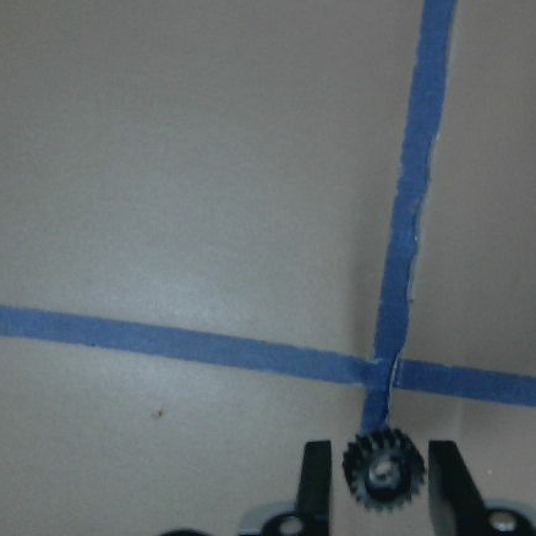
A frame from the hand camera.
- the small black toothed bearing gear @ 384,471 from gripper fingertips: 0.002 m
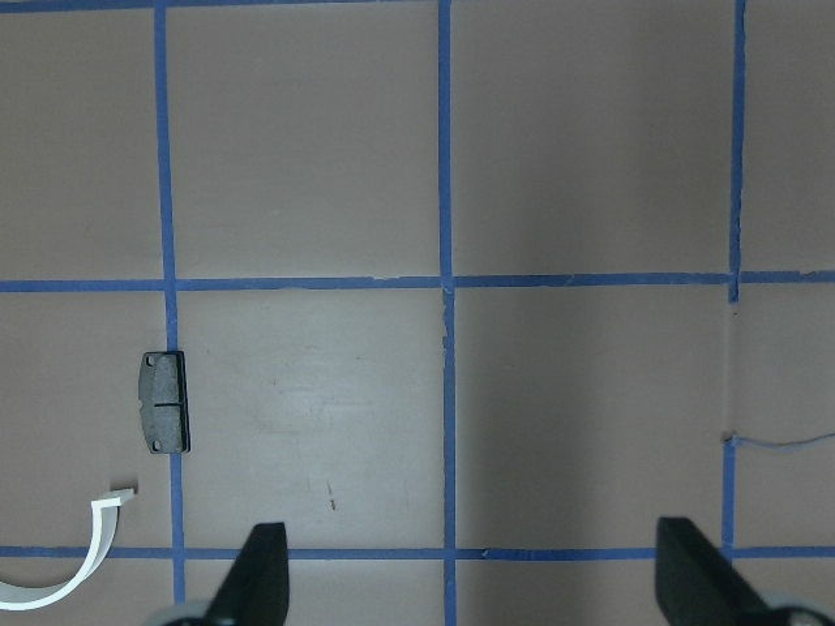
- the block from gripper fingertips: 0.430 m
